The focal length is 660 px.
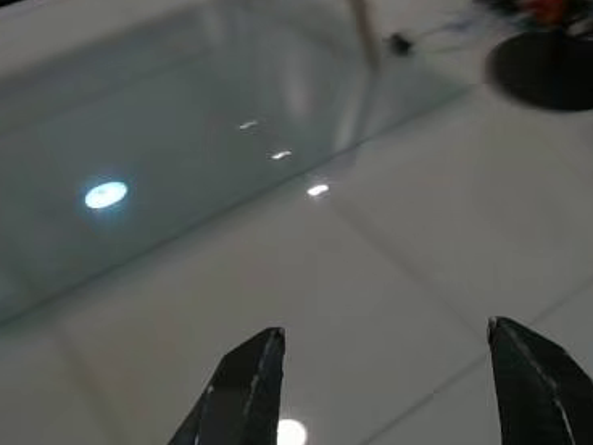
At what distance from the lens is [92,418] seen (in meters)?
0.970

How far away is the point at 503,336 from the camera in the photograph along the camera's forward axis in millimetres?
101

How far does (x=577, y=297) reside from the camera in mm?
1053

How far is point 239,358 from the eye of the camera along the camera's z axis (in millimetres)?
101

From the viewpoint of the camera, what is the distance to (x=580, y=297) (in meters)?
1.053

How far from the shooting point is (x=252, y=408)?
0.280ft
